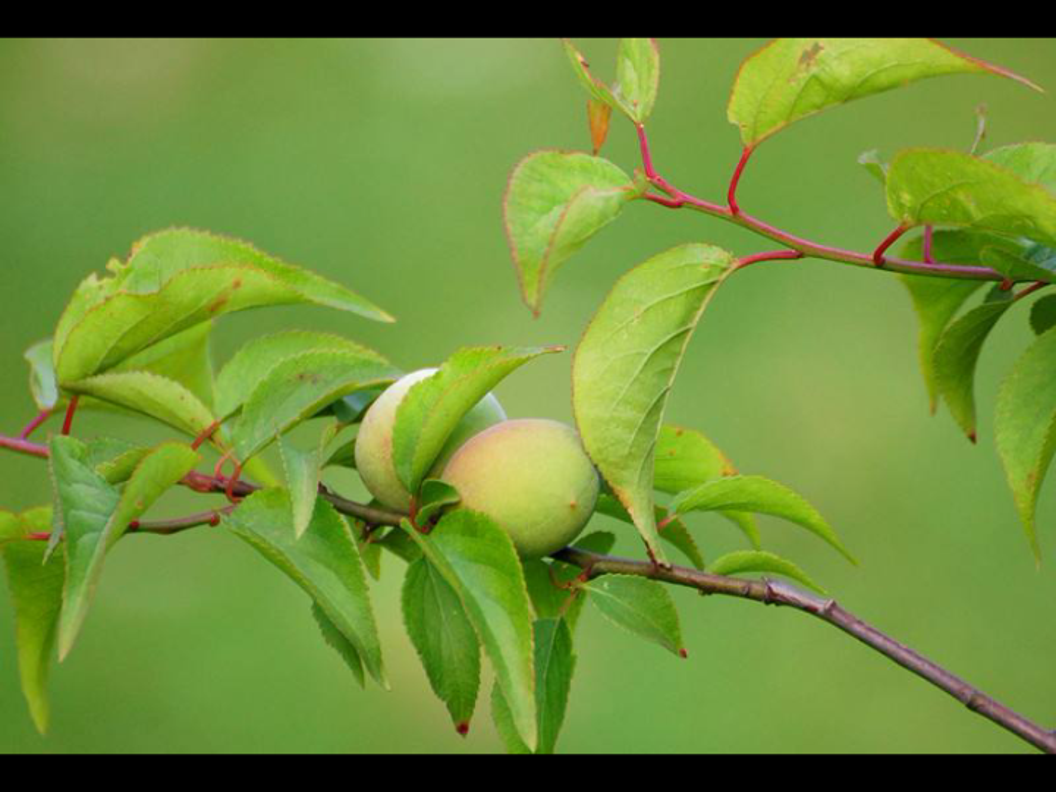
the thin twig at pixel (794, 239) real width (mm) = 3
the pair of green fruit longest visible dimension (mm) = 56
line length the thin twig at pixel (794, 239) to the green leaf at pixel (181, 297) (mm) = 141
